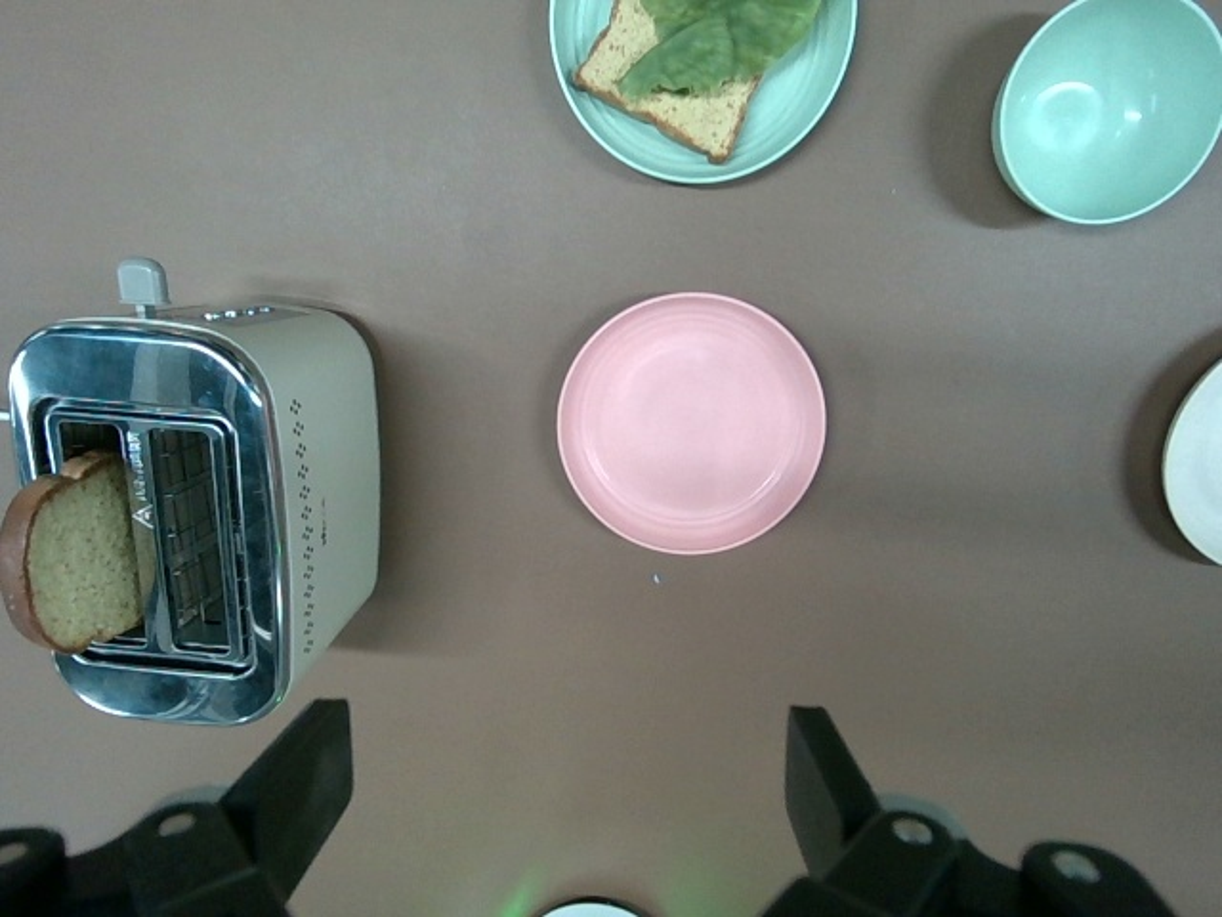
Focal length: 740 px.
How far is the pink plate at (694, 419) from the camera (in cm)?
55.4
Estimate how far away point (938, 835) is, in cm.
10.3
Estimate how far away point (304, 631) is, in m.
0.469
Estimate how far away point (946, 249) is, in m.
0.526
